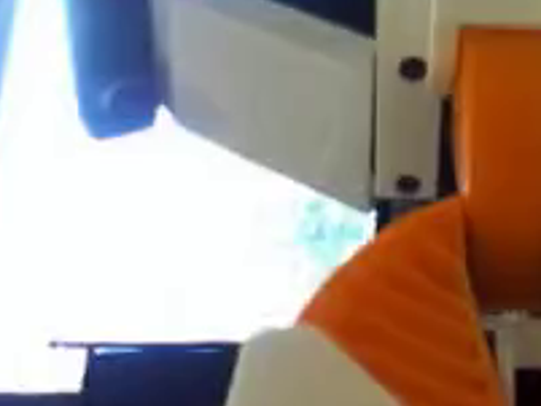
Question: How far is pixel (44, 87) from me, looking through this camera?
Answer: Approx. 2.862 m

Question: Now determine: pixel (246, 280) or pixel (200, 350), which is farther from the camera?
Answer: Pixel (246, 280)

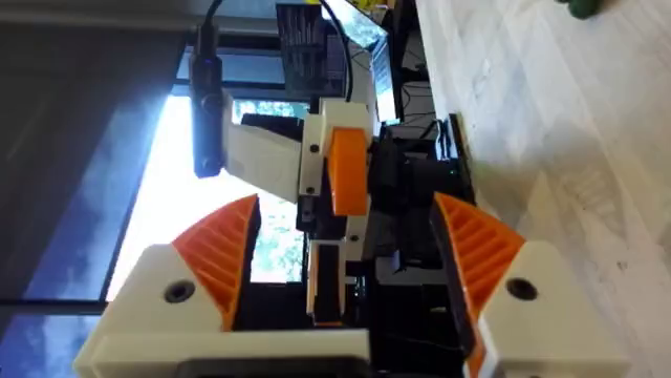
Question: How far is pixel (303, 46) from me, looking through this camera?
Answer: Approx. 2.058 m

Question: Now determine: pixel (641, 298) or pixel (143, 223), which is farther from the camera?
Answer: Pixel (143, 223)

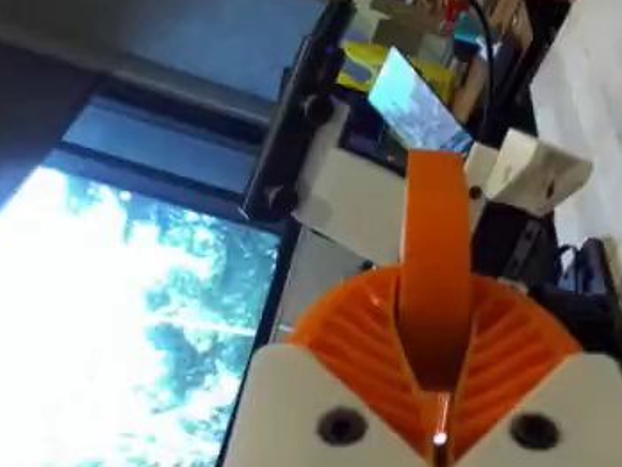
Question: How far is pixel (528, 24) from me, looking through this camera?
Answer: Approx. 1.471 m

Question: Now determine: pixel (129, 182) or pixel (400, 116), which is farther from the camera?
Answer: Pixel (129, 182)

